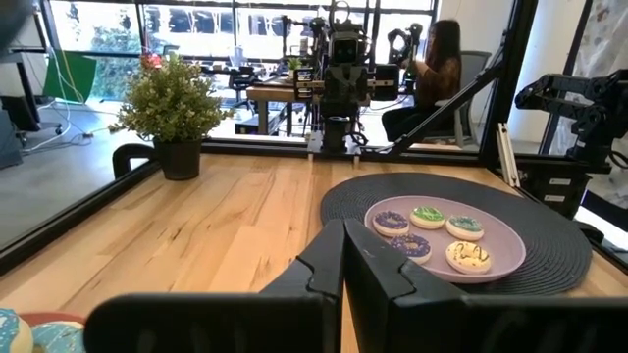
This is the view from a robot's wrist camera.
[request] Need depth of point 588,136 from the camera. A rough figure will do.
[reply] 74 centimeters
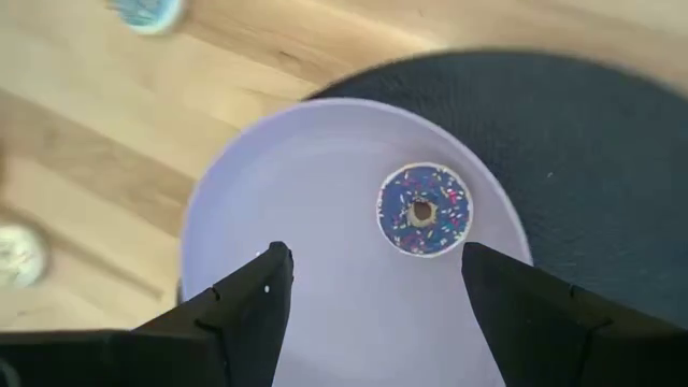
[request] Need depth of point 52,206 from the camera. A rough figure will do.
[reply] 27 centimeters
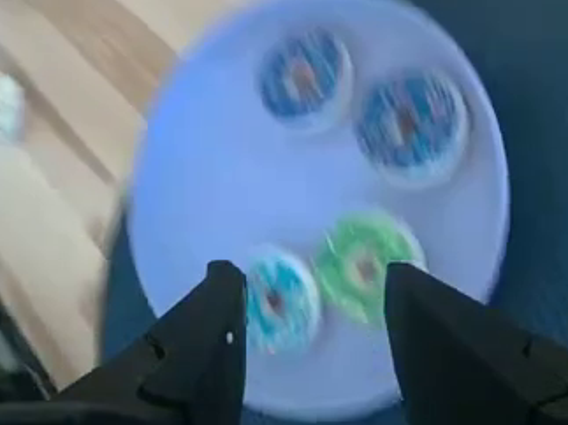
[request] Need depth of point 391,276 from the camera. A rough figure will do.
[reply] 10 centimeters
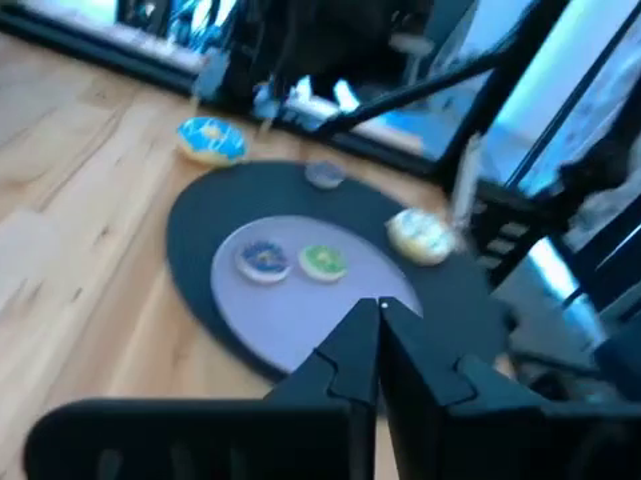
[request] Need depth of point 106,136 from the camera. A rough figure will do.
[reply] 51 centimeters
